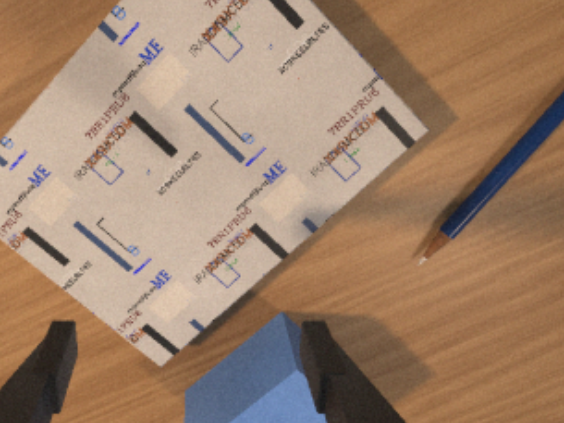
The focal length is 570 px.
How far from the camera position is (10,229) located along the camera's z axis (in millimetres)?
237

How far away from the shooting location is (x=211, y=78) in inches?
8.97

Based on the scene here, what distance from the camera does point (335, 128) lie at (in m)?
0.243

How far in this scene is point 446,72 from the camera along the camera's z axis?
0.866 feet

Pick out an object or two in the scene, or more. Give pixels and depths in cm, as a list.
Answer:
- block [256,420]: 25.7 cm
- pen [516,156]: 27.4 cm
- box [189,141]: 23.6 cm

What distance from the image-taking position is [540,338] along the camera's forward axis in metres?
0.321

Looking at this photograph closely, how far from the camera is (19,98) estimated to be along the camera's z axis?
23.9 centimetres
